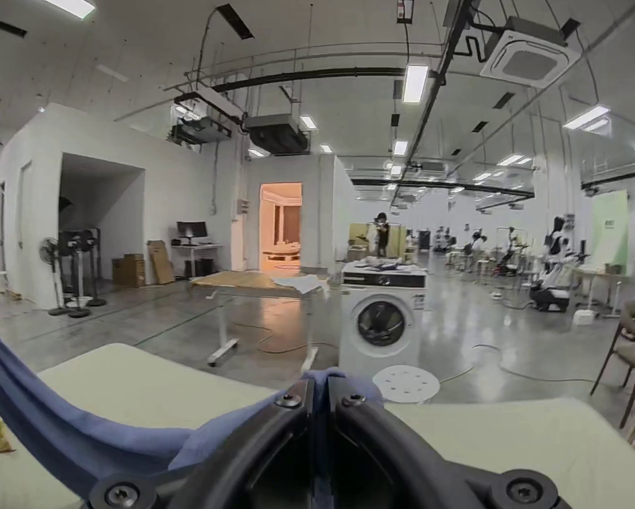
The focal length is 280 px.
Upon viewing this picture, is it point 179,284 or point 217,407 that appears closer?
point 217,407

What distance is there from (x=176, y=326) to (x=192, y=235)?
3279 millimetres

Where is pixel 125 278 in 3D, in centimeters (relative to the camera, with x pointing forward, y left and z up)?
(470.9, 388.0, -46.3)

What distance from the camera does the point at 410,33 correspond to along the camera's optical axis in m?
4.30

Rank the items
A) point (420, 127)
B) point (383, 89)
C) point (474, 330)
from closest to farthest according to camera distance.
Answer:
1. point (474, 330)
2. point (420, 127)
3. point (383, 89)

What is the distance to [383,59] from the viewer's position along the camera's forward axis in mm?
5300

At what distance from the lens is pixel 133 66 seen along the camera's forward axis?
4987mm

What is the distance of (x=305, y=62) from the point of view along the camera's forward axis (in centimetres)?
563.1

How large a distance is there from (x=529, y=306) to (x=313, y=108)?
809.3cm

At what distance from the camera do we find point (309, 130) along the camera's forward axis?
8.88m

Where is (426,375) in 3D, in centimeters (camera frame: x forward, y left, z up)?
(119.6, -52.7, -58.5)

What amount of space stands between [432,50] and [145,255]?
292.28 inches

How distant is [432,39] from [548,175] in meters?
4.13

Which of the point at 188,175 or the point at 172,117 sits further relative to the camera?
the point at 172,117

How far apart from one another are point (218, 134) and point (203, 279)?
5.08 m

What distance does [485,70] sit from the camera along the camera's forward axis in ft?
8.47

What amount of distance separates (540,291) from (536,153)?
4.09 metres

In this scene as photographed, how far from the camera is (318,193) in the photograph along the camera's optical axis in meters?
6.88

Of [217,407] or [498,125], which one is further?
[498,125]

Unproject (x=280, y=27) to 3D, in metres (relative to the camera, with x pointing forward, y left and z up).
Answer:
(4.435, 0.796, 4.661)

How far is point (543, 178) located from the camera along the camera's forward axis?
5092mm

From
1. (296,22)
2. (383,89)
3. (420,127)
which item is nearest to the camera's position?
(296,22)

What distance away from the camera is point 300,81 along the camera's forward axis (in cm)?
668.8
